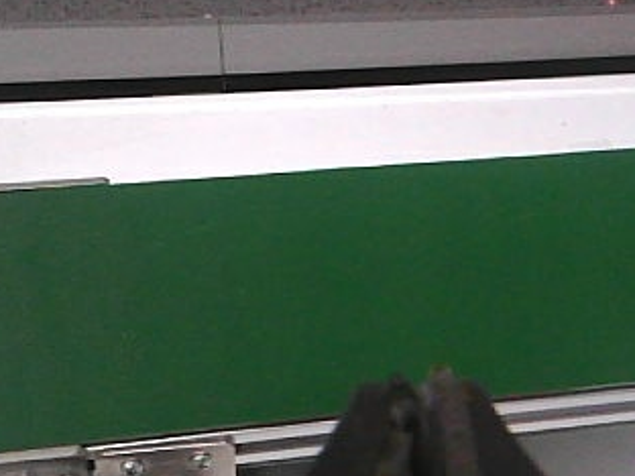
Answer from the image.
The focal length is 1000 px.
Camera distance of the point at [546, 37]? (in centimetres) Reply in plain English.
The range from the camera to the point at [546, 37] is 66.0 centimeters.
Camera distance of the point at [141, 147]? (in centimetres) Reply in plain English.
The range from the camera to the point at [141, 147] is 61.6 centimeters.
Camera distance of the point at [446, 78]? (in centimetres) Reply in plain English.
The range from the camera to the point at [446, 78] is 67.5 centimeters.
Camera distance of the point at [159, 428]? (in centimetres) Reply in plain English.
The range from the camera to the point at [159, 428] is 37.5 centimeters.
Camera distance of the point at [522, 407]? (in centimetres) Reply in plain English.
The range from the camera to the point at [522, 407] is 38.3 centimeters.
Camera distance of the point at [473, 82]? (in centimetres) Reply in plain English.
The range from the camera to the point at [473, 82] is 66.9 centimeters.
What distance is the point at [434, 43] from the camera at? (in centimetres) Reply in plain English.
The point at [434, 43] appears at a camera distance of 65.5 centimeters.
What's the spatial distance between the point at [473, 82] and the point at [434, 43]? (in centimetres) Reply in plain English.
The distance from the point at [473, 82] to the point at [434, 43] is 3.9 centimeters.
